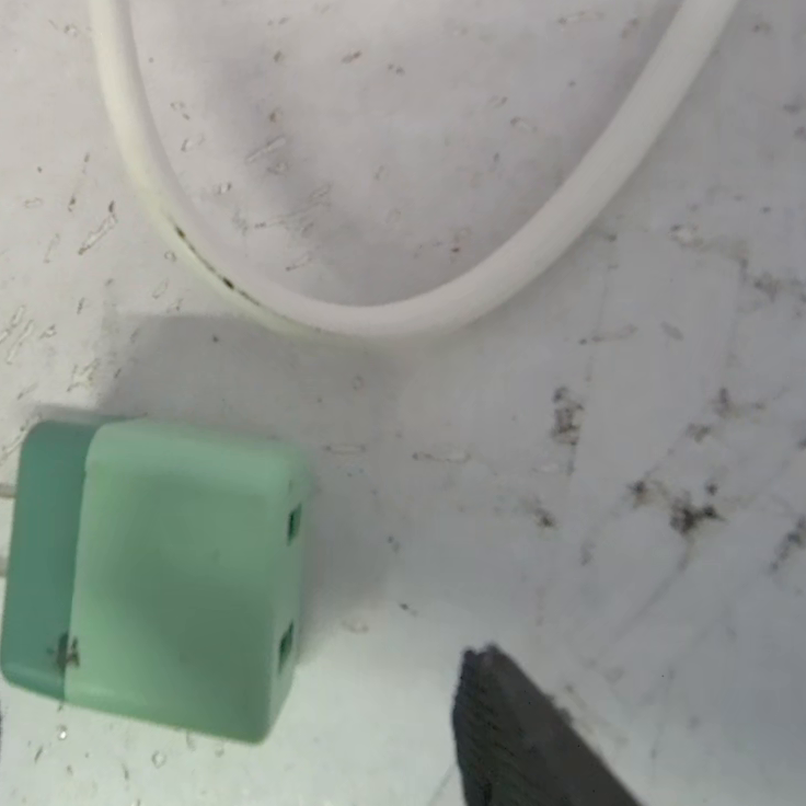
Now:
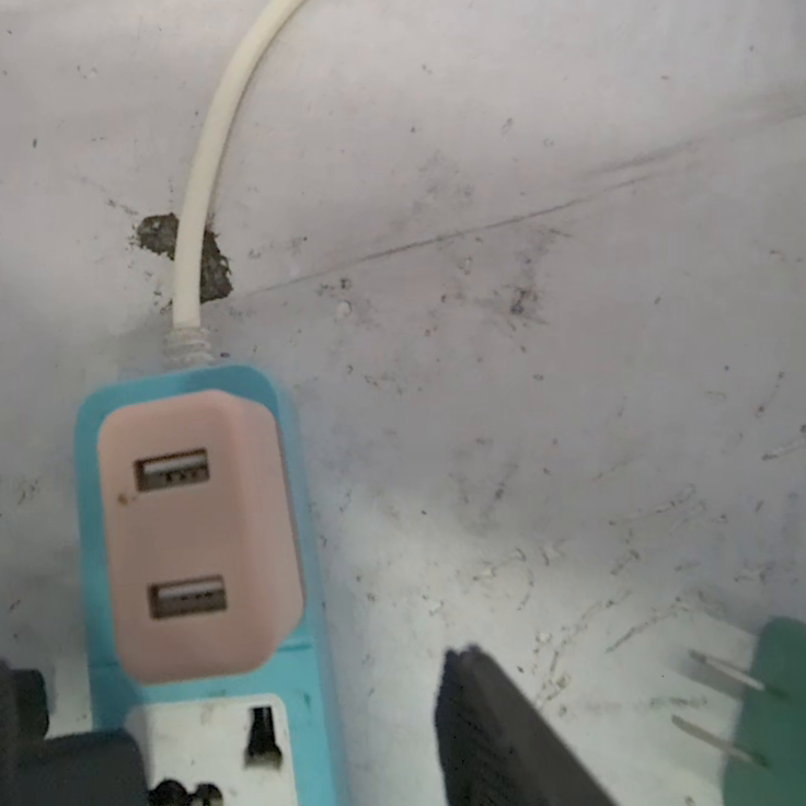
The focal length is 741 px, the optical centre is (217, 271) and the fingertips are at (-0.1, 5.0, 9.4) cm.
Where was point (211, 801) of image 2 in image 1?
out of view
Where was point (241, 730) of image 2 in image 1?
out of view
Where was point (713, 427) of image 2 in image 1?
[34, 237]
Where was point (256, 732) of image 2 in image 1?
out of view
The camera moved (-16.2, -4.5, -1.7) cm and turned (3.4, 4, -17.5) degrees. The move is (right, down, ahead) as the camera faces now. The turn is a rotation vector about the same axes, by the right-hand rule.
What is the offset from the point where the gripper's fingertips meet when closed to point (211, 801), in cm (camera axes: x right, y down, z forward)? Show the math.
Match in image 1: out of view, so can't triangulate
Estimated depth ~ 14.6 cm
Right of the camera ~ -0.1 cm
Down from the camera ~ 9.8 cm
Offset = (right, down, depth) - fingertips = (-0.1, 9.8, 14.6) - (-0.1, 5.0, 9.4) = (0.0, 4.8, 5.2) cm
Would closing now pinch that exact spot? no
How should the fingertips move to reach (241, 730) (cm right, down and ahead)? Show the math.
Match in image 1: out of view, so can't triangulate
Estimated depth ~ 14.8 cm
Right of the camera ~ 0.5 cm
Down from the camera ~ 8.6 cm
Offset = (right, down, depth) - fingertips = (0.5, 8.6, 14.8) - (-0.1, 5.0, 9.4) = (0.6, 3.6, 5.4) cm
Would closing now pinch that exact spot? no
